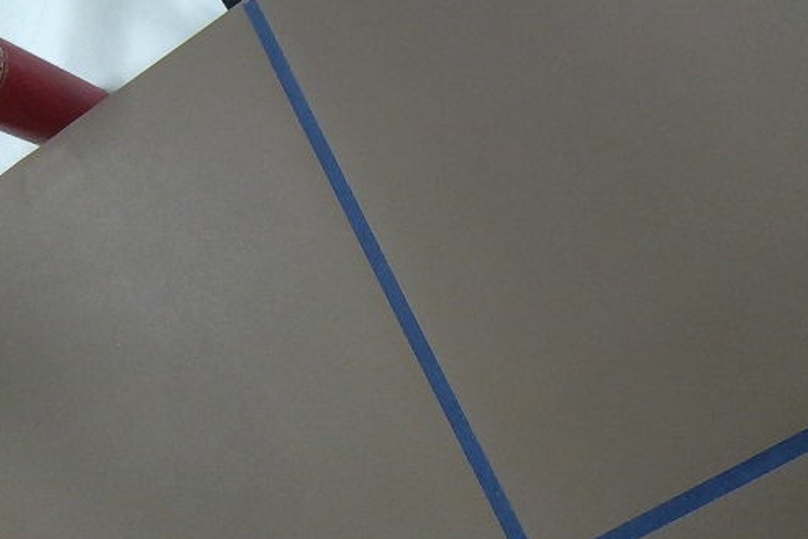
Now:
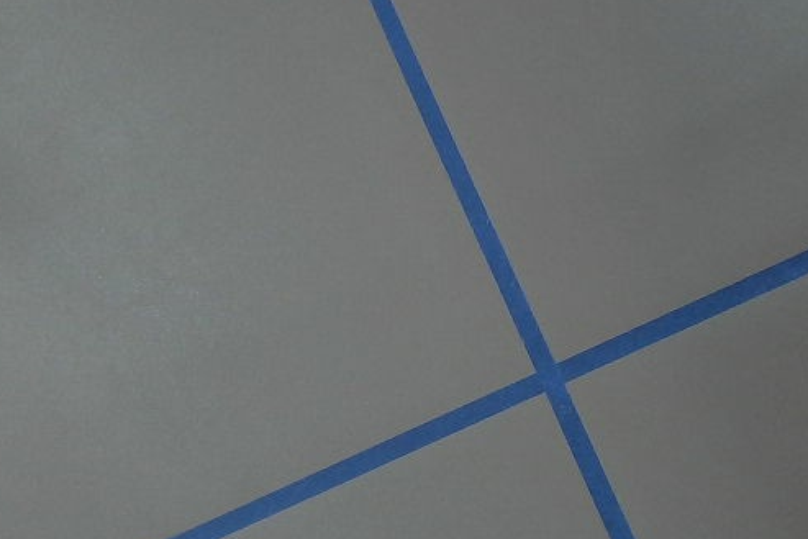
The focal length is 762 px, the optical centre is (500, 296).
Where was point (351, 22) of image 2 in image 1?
[342, 257]
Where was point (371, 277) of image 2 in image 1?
[375, 490]
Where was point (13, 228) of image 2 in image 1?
[77, 455]
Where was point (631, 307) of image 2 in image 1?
[605, 511]
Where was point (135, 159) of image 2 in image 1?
[170, 390]
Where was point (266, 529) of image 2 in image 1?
out of view
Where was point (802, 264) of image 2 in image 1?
[756, 466]
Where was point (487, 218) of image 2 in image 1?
[471, 432]
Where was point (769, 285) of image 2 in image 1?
[728, 487]
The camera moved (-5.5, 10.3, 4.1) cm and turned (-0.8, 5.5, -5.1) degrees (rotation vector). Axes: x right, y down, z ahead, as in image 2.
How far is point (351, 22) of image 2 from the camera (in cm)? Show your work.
In image 1: (342, 257)
Lens distortion: small
With the camera's turn undone = (342, 257) rotated by (0.8, -5.5, 5.1) degrees = (269, 228)
Shift in y = 228 − 22 = 206 px
Pixels from centre = 228 − 296 = -68 px
Depth = (focal length × move down − pixels from centre × move ahead) ÷ shift = (762 × 10.3 − (-68) × 4.1) ÷ 206 = (7848.6 − (-278.8)) ÷ 206 = 8127.4 ÷ 206 = 39.5 cm
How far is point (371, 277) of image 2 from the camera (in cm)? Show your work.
In image 1: (375, 490)
Lens distortion: small
With the camera's turn undone = (375, 490) rotated by (0.8, -5.5, 5.1) degrees = (282, 467)
Shift in y = 467 − 277 = 190 px
Pixels from centre = 467 − 296 = 171 px
Depth = (focal length × move down − pixels from centre × move ahead) ÷ shift = (762 × 10.3 − 171 × 4.1) ÷ 190 = (7848.6 − 701.1) ÷ 190 = 7147.5 ÷ 190 = 37.6 cm
